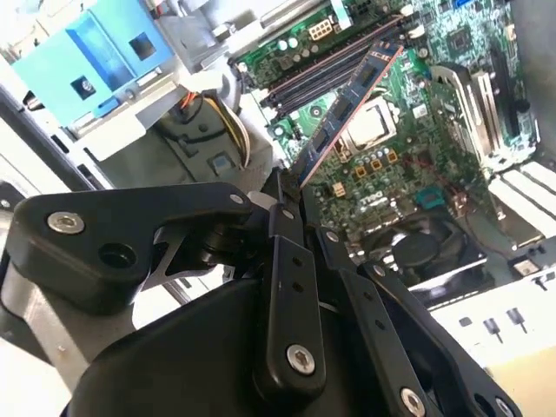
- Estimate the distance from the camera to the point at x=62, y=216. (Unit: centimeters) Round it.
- About 7 centimetres.
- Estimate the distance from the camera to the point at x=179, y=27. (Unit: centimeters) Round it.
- About 22 centimetres.
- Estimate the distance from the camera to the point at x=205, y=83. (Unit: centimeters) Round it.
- About 23 centimetres.
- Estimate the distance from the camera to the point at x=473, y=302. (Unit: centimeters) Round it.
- About 27 centimetres.
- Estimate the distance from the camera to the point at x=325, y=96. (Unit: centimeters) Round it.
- About 35 centimetres.
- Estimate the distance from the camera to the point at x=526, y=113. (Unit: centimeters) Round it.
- About 35 centimetres.
